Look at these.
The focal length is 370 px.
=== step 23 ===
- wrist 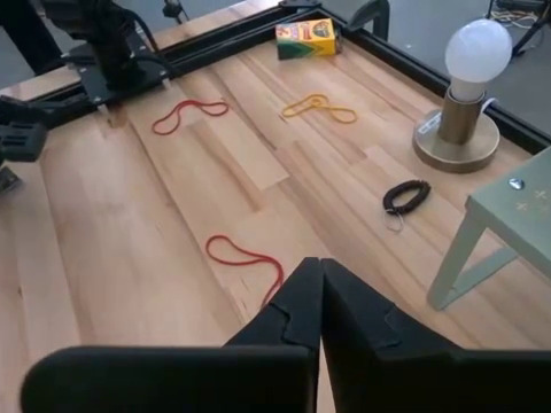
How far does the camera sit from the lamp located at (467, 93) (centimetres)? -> 37.4
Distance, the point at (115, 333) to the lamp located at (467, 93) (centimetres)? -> 42.5
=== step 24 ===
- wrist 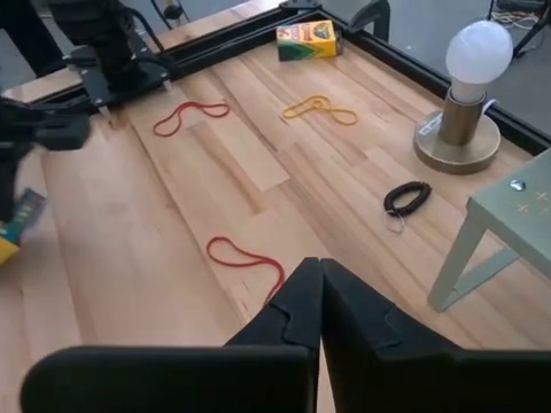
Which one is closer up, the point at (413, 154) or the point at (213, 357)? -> point at (213, 357)
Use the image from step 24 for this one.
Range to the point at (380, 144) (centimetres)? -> 47.4
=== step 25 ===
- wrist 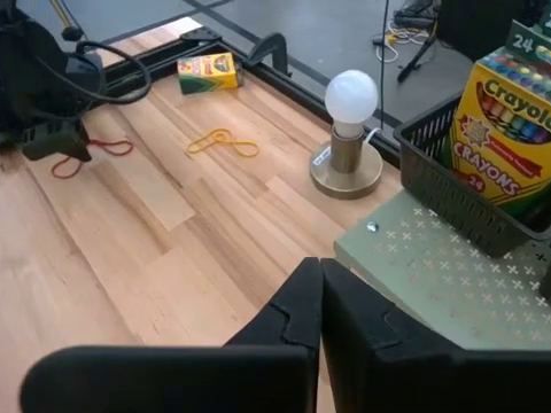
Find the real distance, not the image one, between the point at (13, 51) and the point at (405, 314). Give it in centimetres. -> 43.2
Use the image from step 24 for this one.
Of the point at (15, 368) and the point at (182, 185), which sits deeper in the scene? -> point at (182, 185)
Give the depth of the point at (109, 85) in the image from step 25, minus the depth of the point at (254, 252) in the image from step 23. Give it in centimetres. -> 26.4
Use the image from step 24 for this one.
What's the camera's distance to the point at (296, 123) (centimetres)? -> 52.2
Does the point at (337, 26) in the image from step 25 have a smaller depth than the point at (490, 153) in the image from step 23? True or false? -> false
